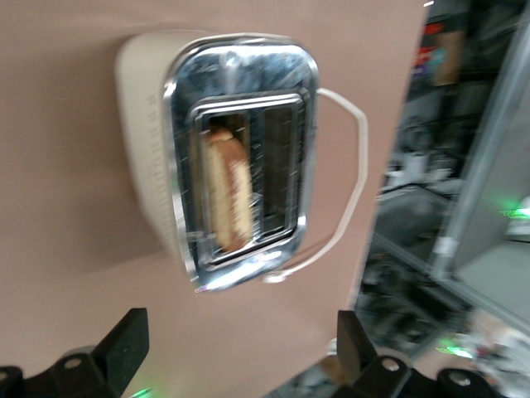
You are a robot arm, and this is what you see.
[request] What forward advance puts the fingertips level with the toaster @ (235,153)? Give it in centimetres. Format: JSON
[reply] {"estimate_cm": 10.3}
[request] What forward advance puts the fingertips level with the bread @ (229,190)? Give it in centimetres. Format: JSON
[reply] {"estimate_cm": 10.6}
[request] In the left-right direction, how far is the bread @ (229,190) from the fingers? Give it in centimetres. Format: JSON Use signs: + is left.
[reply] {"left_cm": 1.9}
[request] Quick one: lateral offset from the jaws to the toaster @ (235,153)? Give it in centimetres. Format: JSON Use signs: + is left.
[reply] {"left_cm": 1.3}
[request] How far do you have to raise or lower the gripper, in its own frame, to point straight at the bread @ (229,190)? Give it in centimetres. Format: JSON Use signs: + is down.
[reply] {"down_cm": -5.6}
